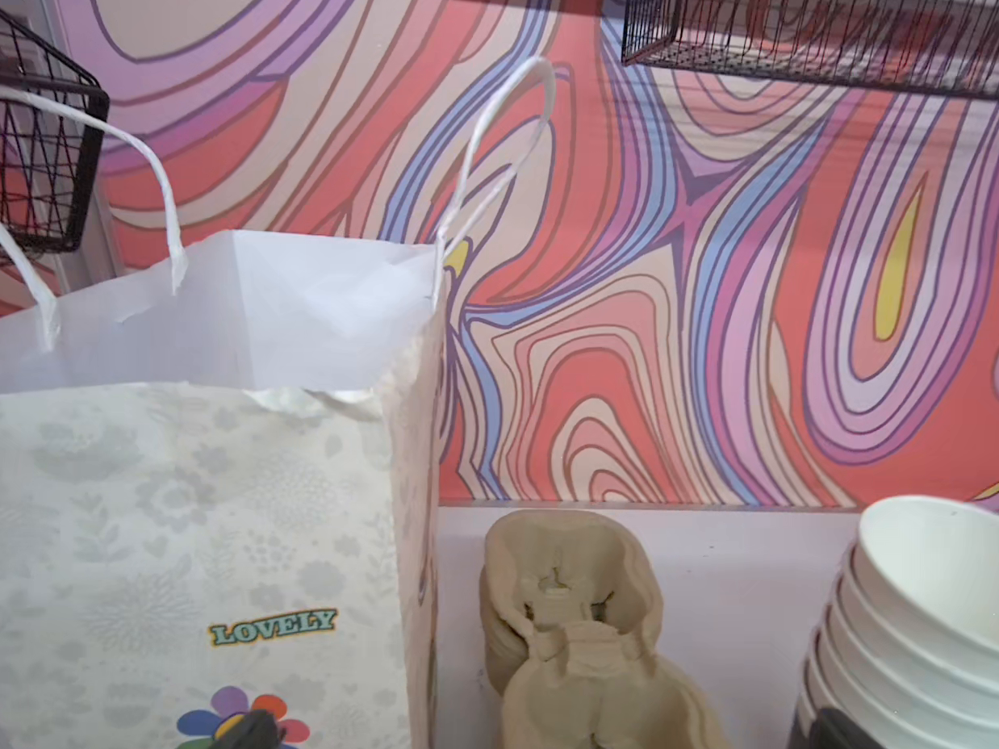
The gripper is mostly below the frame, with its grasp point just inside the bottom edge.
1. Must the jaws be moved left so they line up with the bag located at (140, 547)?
Yes.
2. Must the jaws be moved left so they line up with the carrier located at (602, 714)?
No.
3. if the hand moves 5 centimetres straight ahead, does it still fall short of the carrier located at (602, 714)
Yes.
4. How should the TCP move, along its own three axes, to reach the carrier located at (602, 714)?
Right: 3.3 centimetres / down: 16.1 centimetres / forward: 12.9 centimetres.
